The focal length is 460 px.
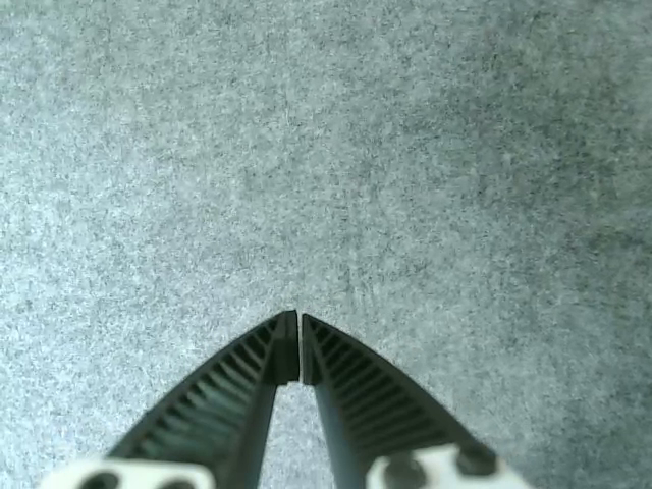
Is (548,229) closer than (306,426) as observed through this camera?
Yes

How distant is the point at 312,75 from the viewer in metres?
0.269

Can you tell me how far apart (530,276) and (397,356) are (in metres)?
0.086

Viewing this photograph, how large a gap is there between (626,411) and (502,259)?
104 mm

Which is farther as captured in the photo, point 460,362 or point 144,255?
point 144,255

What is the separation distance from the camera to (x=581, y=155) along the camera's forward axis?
24.5cm

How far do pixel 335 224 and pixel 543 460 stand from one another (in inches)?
6.95

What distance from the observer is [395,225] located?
0.265 m

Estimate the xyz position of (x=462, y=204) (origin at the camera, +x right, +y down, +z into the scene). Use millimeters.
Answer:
(77, -23, 258)

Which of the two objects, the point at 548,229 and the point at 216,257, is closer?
the point at 548,229

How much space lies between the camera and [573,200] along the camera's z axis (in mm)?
247

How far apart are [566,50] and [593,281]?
0.405 ft

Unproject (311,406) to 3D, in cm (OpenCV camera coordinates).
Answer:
(-0.8, 9.9, 28.1)

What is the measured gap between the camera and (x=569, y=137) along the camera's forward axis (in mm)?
245

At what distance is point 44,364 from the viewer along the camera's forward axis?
31.5 centimetres

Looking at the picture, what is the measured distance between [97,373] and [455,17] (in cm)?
31.2

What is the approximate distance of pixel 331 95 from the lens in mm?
267

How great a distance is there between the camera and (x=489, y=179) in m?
0.254

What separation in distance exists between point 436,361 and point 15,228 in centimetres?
28.9

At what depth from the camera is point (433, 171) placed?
26.0 centimetres

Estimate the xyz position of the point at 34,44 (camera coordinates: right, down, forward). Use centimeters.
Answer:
(-19.2, -13.3, 30.3)
